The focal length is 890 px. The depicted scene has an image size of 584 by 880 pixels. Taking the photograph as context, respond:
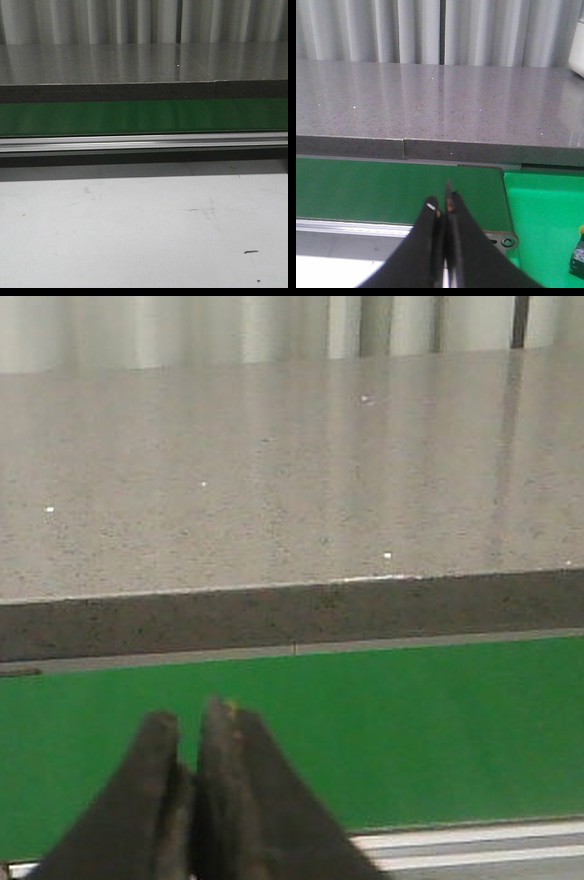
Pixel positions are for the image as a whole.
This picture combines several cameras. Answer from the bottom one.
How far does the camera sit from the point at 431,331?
119.3 cm

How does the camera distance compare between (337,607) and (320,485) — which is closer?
(337,607)

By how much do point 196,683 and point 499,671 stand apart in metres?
0.167

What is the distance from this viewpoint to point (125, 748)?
442 mm

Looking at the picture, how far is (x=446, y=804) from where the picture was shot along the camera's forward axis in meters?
0.410

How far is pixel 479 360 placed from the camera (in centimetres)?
114.4

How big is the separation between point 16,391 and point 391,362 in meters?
0.464

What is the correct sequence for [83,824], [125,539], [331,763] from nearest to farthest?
[83,824] < [331,763] < [125,539]

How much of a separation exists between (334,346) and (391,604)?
2.191 feet

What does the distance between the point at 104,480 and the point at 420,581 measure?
29.8 cm

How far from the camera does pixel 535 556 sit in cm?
59.5

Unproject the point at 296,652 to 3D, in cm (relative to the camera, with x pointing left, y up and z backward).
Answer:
(-0.3, -4.1, -57.2)

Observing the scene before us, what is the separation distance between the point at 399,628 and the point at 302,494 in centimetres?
17.0

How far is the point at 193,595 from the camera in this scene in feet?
1.796

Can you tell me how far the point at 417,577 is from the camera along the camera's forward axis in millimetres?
565

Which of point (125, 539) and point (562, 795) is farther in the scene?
point (125, 539)

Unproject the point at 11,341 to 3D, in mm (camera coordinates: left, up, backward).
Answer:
(348, 308, -1084)

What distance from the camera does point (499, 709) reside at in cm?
47.8

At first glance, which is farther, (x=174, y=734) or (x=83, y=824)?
(x=174, y=734)

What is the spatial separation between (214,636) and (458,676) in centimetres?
15.1

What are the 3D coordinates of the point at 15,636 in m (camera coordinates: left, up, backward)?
(0.170, -0.030, -0.539)

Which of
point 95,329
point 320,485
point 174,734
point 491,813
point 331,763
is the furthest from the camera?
point 95,329

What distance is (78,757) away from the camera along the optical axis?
0.435 metres
